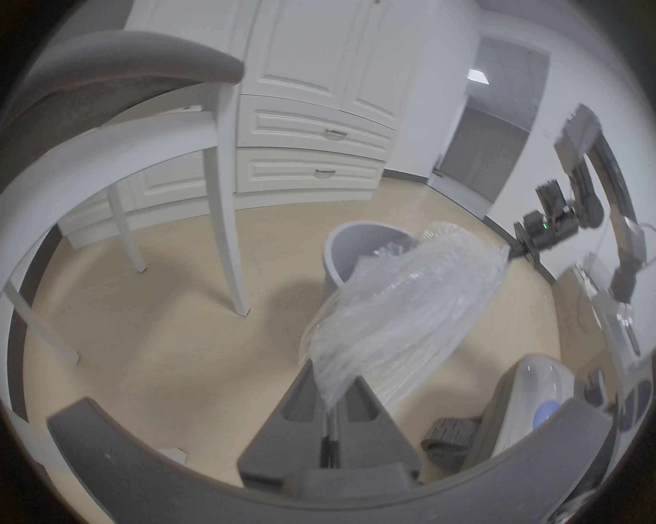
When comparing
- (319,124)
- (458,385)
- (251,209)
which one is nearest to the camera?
(458,385)

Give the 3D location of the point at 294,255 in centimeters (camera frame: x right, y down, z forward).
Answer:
(-10.6, -2.4, 56.3)

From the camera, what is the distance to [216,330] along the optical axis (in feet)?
1.10

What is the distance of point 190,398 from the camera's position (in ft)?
0.73

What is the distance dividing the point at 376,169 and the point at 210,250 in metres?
0.91

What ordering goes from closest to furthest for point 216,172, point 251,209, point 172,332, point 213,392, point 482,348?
point 216,172 → point 213,392 → point 172,332 → point 482,348 → point 251,209

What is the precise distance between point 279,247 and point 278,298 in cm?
20.2

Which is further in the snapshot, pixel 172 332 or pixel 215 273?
pixel 215 273

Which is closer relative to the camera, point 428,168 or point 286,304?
point 286,304

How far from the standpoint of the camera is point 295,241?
618 mm

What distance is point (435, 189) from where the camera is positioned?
212.6 centimetres

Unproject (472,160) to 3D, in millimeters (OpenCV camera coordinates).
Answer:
(4431, -3155, 3958)

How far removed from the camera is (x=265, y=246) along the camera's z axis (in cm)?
56.7

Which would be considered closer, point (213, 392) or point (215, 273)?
point (213, 392)

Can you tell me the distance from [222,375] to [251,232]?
46.8cm

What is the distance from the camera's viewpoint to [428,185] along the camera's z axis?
217.1 centimetres

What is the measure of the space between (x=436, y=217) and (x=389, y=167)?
33.02 inches

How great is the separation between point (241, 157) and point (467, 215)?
7.137 ft

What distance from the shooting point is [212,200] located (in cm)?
19.4

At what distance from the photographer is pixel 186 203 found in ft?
1.80

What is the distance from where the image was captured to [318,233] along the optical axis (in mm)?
679

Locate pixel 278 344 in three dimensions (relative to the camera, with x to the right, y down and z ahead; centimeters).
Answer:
(-10.4, 17.3, 34.9)

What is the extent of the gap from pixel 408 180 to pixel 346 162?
5.170 ft
